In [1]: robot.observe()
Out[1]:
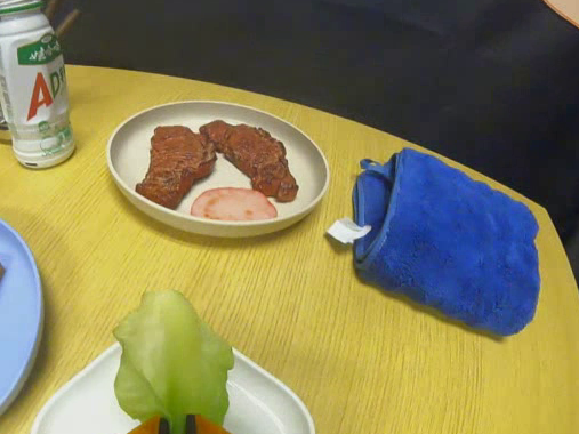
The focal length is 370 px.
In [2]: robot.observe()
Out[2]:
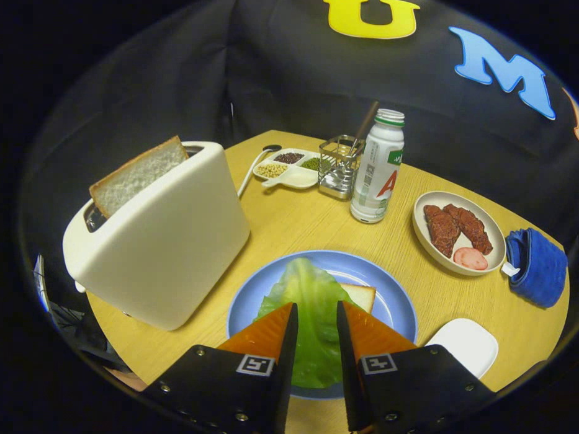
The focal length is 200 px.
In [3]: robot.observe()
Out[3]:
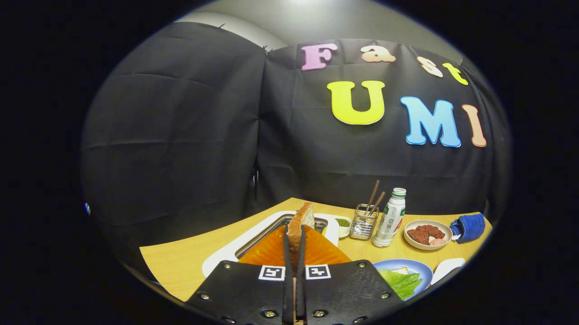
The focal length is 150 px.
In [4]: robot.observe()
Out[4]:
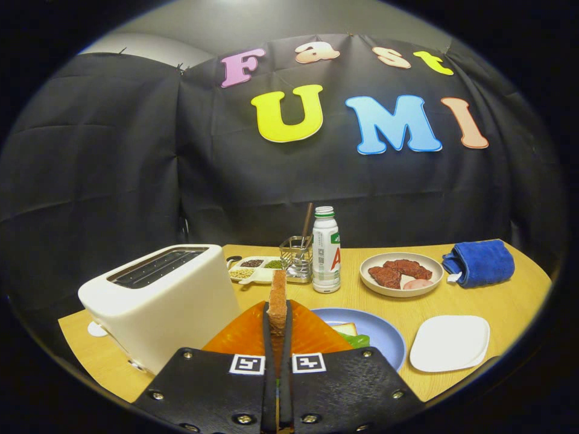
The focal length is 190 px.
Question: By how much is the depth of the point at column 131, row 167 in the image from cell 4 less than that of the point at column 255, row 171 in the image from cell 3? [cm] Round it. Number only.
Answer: 31

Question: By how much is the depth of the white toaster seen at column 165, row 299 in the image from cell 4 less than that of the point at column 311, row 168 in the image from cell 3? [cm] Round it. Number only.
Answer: 61

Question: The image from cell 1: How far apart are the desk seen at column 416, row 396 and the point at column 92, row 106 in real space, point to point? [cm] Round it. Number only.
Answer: 50

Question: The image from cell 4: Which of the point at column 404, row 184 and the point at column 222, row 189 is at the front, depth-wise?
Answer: point at column 404, row 184

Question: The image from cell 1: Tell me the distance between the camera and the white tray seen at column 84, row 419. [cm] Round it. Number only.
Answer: 14

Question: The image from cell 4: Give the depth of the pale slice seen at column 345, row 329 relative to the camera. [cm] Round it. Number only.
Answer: 22

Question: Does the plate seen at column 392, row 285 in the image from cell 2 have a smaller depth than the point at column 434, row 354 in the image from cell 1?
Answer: Yes.

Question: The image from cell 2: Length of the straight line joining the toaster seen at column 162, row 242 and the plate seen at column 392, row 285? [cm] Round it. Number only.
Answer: 24

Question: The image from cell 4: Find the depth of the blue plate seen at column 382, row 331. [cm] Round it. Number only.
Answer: 20

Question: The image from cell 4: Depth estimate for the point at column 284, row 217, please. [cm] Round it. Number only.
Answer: 75

